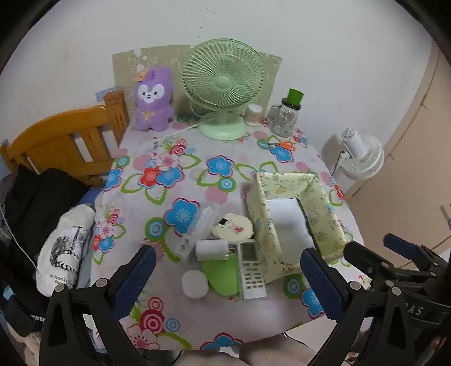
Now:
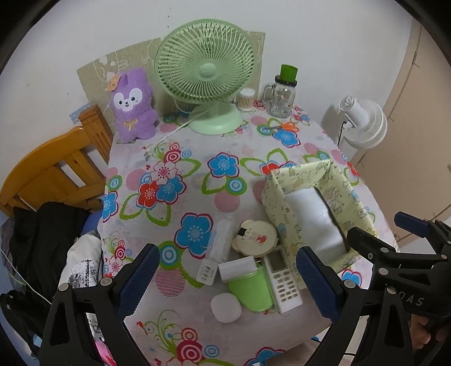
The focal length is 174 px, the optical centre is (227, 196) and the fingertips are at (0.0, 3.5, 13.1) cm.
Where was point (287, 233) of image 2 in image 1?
[261, 227]
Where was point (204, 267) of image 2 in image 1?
[184, 240]
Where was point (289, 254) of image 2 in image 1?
[260, 247]
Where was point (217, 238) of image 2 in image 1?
[200, 220]
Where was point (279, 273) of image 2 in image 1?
[248, 262]
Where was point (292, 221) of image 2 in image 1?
[266, 216]
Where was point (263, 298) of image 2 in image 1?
[230, 282]
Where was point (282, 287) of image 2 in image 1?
[249, 275]
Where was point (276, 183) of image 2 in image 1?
[260, 183]
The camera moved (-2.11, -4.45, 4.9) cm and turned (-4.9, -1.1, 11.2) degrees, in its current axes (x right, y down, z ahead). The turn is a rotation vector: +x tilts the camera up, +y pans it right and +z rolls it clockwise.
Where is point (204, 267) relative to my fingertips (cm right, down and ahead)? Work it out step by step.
Match in image 1: (184, 240)
Lens distortion: small
Corrected for the turn = (184, 240) rotated by (4.9, 1.1, -11.2) degrees = (196, 231)
Parallax in y = 231 - 267 = -36 px
Pixels from centre = 231 - 196 = 35 px
Depth = (focal length · move down - pixels from centre · move ahead) / parallax = (174 · (-4.45) - 35 · 4.9) / (-36) = (-774.3 - 171.5) / (-36) = -945.8 / (-36) = 26.3 cm
Right of the camera ≈ -3.7 cm
Down from the camera ≈ 11.5 cm
From the fingertips = (right, down, depth) - fingertips = (-3.7, 11.5, 26.3) - (0.0, 3.5, 13.1) = (-3.7, 8.0, 13.2) cm
Would closing now pinch that exact spot? no
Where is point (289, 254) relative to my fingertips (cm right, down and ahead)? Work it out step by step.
Match in image 1: (260, 247)
Lens distortion: too large to triangulate
Depth ≈ 26.5 cm
Right of the camera ≈ 10.4 cm
Down from the camera ≈ 9.7 cm
From the fingertips = (right, down, depth) - fingertips = (10.4, 9.7, 26.5) - (0.0, 3.5, 13.1) = (10.4, 6.2, 13.4) cm
Would closing now pinch that exact spot? no
